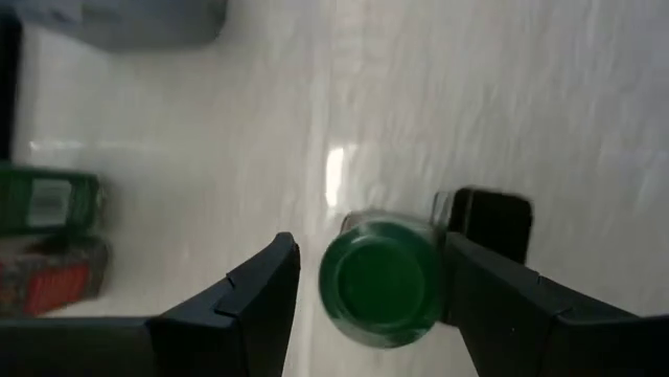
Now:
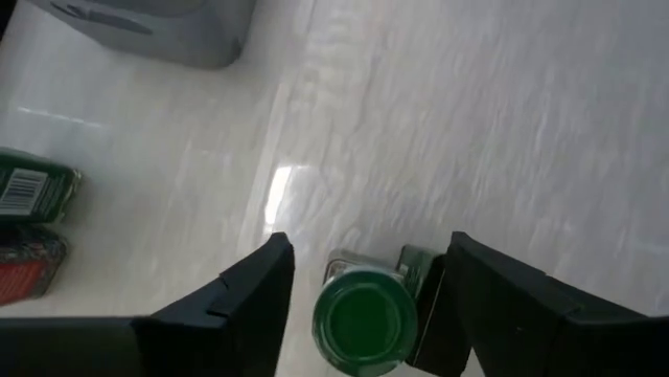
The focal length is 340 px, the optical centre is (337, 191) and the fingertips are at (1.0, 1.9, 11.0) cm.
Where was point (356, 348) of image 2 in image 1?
[372, 314]
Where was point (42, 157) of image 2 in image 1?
[66, 168]
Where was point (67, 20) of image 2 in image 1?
[61, 29]
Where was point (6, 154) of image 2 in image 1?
[22, 168]
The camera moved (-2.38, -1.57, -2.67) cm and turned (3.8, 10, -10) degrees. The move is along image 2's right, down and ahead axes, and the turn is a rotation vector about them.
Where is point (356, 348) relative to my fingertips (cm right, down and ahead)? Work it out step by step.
Match in image 1: (372, 314)
Lens distortion: small
With the camera's turn undone = (372, 314) rotated by (-3.8, -10, 10) degrees = (288, 340)
Disparity in x = 288 - 356 = -68 px
Pixels from centre = 288 - 337 = -49 px
Depth = (focal length * move right - pixels from centre * move ahead) / disparity = (340 * (-2.38) - (-49) * (-2.67)) / (-68) = (-809.2 - 130.83) / (-68) = -940.03 / (-68) = 13.8 cm
Right of the camera = (x - centre x) * depth / focal length = (356 - 337) * 13.8 / 340 = 0.8 cm
Down from the camera = (y - centre y) * depth / focal length = (348 - 191) * 13.8 / 340 = 6.4 cm
From the fingertips = (right, down, depth) - fingertips = (0.8, 6.4, 13.8) - (1.0, 1.9, 11.0) = (-0.2, 4.5, 2.8) cm
Would the fingertips close on that exact spot? no
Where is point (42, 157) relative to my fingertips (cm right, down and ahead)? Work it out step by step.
Match in image 1: (66, 168)
Lens distortion: small
With the camera's turn undone = (66, 168) rotated by (-3.8, -10, 10) degrees = (-37, 128)
Disparity in x = -37 - 42 = -79 px
Pixels from centre = -37 - 337 = -374 px
Depth = (focal length * move right - pixels from centre * move ahead) / disparity = (340 * (-2.38) - (-374) * (-2.67)) / (-79) = (-809.2 - 998.58) / (-79) = -1807.78 / (-79) = 22.9 cm
Right of the camera ~ -20.2 cm
Down from the camera ~ -2.3 cm
From the fingertips = (right, down, depth) - fingertips = (-20.2, -2.3, 22.9) - (1.0, 1.9, 11.0) = (-21.2, -4.2, 11.9) cm
Would the fingertips close on that exact spot? no
